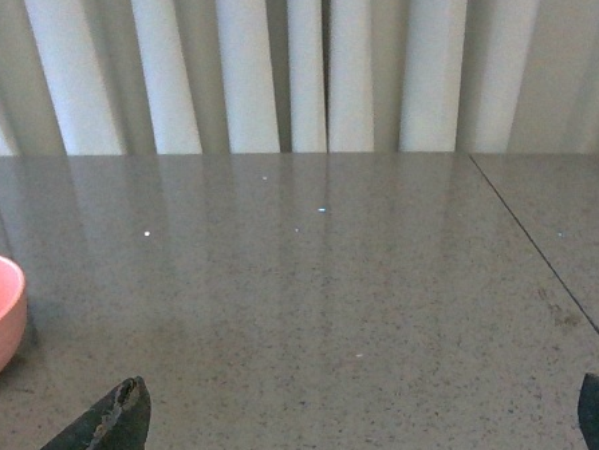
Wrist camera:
Depth-wise, of the spot at (107, 437) and the spot at (433, 24), the nearer is the spot at (107, 437).
Along the camera's viewing axis, the spot at (50, 0) is 64 centimetres out.
The image puts the spot at (240, 292) at a depth of 41 centimetres.
Depth-wise, of the spot at (263, 62) and the spot at (432, 391), the nearer is the spot at (432, 391).
The scene depth at the spot at (203, 127) is 73 centimetres.
A straight line from the spot at (50, 0) to the spot at (240, 292) would be 45 centimetres long.
As the crow flies, the spot at (107, 437) to the spot at (263, 62) is 63 centimetres.
